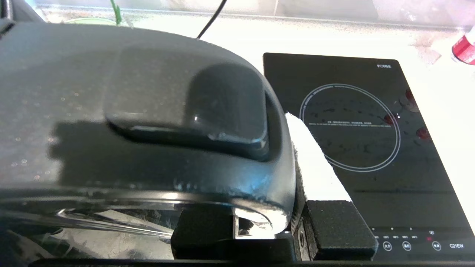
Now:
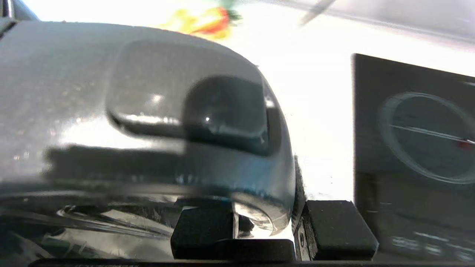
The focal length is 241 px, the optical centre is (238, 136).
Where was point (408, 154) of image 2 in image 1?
[329, 152]
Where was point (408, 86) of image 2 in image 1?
[323, 78]
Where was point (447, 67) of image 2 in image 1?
[359, 52]
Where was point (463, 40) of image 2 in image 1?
[367, 24]
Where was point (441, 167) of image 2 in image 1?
[362, 159]
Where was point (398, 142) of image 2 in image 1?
[319, 140]
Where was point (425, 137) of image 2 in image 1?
[344, 129]
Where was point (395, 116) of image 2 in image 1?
[313, 113]
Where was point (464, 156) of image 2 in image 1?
[381, 142]
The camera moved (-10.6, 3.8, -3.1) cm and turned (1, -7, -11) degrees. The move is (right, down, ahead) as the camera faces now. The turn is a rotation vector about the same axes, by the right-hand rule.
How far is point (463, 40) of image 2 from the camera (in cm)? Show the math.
In image 1: (367, 24)
Lens distortion: small
With the camera's turn undone = (367, 24) rotated by (-1, 7, 11) degrees = (427, 51)
Parallax in x = 427 - 463 = -36 px
Pixels from centre = 427 - 238 = 189 px
Depth = (focal length · move right - pixels from centre · move ahead) / parallax = (241 · (-10.6) - 189 · (-3.1)) / (-36) = (-2554.6 - (-585.9)) / (-36) = -1968.7 / (-36) = 54.7 cm
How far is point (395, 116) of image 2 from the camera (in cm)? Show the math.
In image 1: (313, 113)
Lens distortion: small
With the camera's turn undone = (313, 113) rotated by (-1, 7, 11) degrees = (349, 135)
Parallax in x = 349 - 395 = -46 px
Pixels from centre = 349 - 238 = 111 px
Depth = (focal length · move right - pixels from centre · move ahead) / parallax = (241 · (-10.6) - 111 · (-3.1)) / (-46) = (-2554.6 - (-344.1)) / (-46) = -2210.5 / (-46) = 48.1 cm
